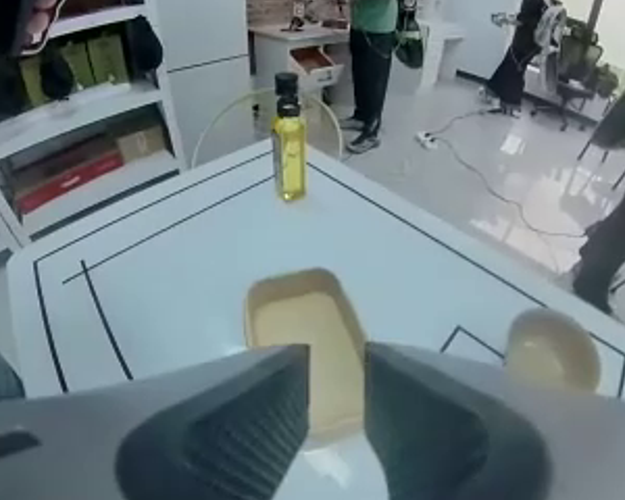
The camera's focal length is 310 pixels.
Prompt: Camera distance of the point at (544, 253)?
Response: about 4.9 ft

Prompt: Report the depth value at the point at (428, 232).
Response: about 1.6 ft

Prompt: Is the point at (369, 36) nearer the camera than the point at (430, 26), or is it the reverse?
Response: the point at (369, 36)

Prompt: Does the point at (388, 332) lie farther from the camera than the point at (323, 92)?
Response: no

